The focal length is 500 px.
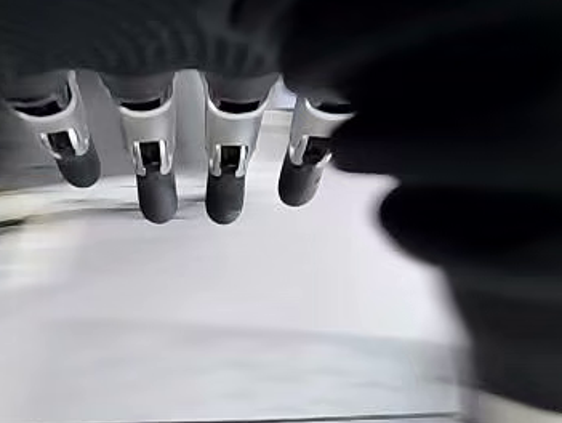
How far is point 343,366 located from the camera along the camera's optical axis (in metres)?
0.721

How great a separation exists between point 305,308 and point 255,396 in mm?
158

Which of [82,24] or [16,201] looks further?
[16,201]

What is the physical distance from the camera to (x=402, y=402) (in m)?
0.688

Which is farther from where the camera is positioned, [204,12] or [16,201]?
[16,201]

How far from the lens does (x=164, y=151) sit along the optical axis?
14.7cm

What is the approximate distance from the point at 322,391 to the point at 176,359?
0.719 ft

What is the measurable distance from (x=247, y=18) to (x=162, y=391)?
71.7 cm

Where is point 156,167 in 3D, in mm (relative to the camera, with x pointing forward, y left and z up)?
(157, 39, 14)

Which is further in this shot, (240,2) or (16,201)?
(16,201)

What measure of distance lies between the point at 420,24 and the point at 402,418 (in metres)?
0.705

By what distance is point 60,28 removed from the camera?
0.202 feet

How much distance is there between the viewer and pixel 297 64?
0.060 metres

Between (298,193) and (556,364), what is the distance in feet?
0.332

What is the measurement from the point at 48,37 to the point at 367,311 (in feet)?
2.447

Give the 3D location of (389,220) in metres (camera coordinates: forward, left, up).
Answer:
(0.101, -0.021, -0.002)

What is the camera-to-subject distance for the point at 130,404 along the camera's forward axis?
2.234 feet

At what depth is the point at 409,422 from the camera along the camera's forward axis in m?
0.671

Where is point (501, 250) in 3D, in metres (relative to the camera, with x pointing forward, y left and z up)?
(0.081, -0.033, -0.006)

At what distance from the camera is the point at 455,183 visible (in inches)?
2.75

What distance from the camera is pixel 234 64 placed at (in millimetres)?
69
